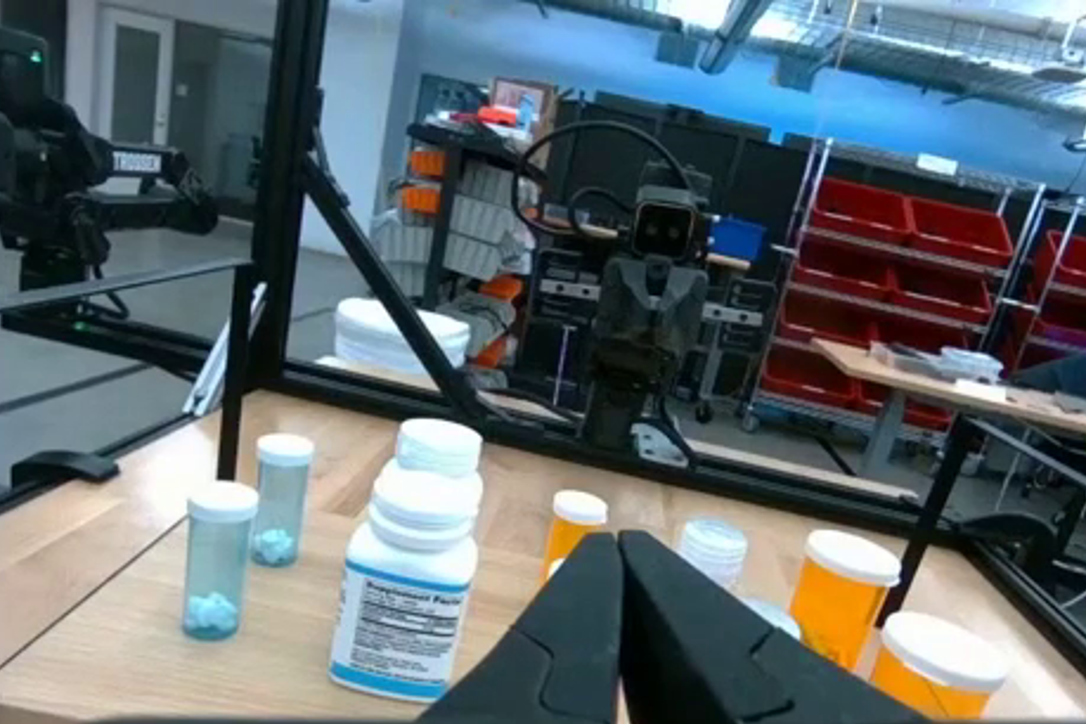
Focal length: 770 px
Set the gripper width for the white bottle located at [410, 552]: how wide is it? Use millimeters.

46 millimeters

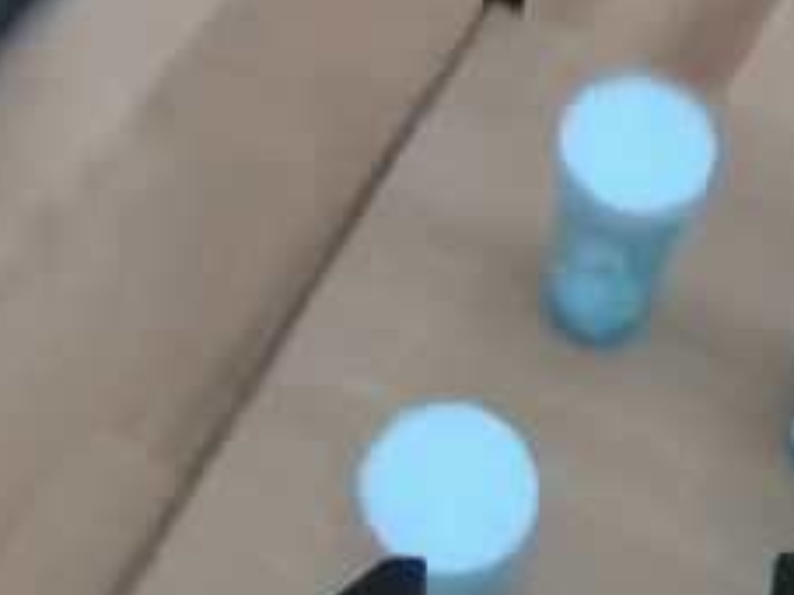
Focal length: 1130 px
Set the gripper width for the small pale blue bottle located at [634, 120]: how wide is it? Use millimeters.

23 millimeters

